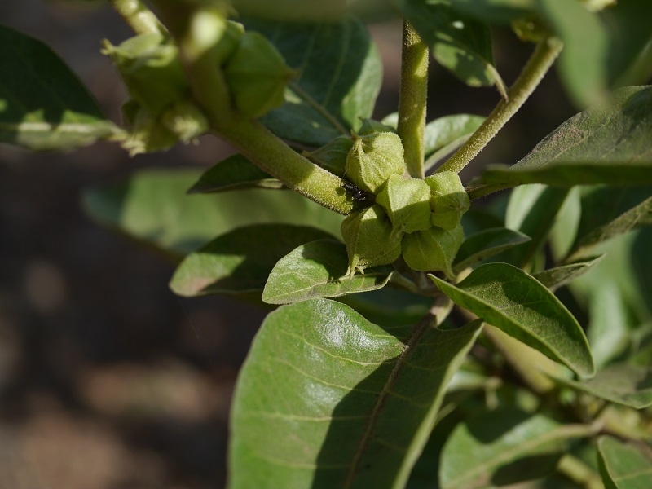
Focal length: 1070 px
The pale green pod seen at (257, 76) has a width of 0.5 inches.
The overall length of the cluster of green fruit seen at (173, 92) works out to 0.9 inches.
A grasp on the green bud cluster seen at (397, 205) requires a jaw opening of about 0.8 inches.
